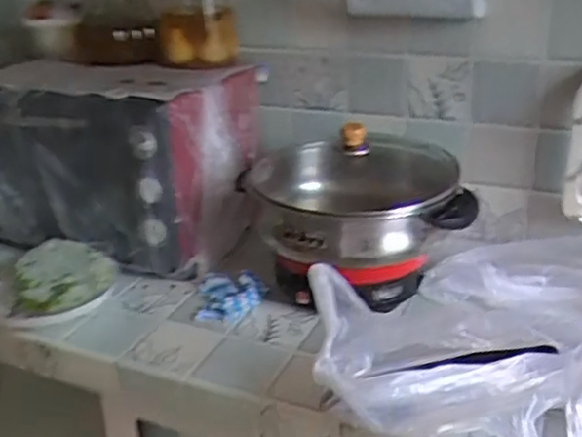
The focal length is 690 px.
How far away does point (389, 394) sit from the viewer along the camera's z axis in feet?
2.289

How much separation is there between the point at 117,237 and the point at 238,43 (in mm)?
470

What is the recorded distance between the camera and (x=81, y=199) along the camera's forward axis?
3.454 ft

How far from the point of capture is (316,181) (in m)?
1.203

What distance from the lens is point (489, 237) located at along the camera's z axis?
1.180m

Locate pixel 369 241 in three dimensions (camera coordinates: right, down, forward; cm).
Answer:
(10.0, 2.9, 87.6)

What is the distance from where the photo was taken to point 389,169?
1.063 meters

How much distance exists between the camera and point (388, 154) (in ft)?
3.492

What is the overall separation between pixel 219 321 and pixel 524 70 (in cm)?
58.9

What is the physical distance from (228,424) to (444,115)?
25.62 inches

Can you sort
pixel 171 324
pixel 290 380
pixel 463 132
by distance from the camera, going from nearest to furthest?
1. pixel 290 380
2. pixel 171 324
3. pixel 463 132

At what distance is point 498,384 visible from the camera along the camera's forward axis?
27.74 inches

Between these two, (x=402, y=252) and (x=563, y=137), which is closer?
(x=402, y=252)

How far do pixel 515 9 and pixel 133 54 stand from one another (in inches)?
26.16

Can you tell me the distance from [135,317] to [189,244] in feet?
0.475

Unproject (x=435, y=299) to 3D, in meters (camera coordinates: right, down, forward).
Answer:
(0.214, 0.121, 1.028)

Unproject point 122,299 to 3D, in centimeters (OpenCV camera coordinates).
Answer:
(-25.1, 12.1, 101.4)

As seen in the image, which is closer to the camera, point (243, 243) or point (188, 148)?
point (188, 148)

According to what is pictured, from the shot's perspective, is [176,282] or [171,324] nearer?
[171,324]

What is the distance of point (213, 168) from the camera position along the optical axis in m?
1.106

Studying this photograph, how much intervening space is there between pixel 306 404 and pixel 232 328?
0.199m

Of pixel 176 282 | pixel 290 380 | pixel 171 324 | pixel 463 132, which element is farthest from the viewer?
pixel 463 132

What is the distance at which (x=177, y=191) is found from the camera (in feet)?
3.377
